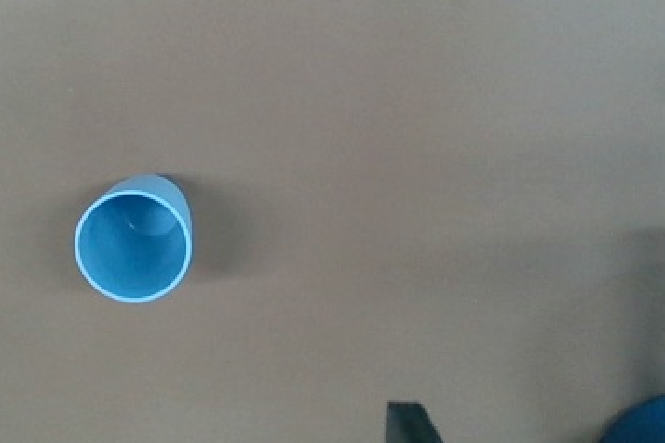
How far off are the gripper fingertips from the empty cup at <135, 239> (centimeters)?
42.1 cm
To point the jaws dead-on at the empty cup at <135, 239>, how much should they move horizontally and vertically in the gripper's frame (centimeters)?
6.0 cm to the left / 5.4 cm down
